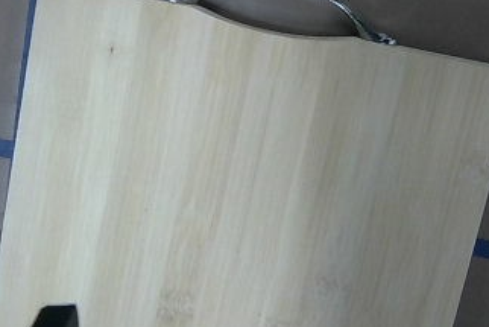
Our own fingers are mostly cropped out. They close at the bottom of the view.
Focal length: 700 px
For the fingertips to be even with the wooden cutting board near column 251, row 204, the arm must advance 0.197 m.
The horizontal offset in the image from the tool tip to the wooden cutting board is 0.005 m to the left.
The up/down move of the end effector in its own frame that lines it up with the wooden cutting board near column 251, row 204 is 0.033 m down.
